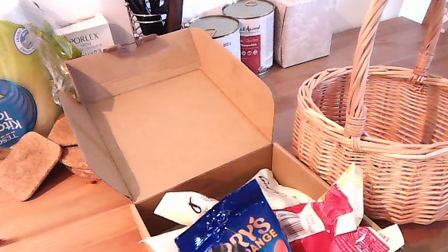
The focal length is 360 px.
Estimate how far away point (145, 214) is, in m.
0.38
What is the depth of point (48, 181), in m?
0.47
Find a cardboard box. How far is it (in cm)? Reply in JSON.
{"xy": [302, 40], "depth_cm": 65.1}
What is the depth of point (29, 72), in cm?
49.1
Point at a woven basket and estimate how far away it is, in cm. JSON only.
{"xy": [394, 120], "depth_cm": 46.3}
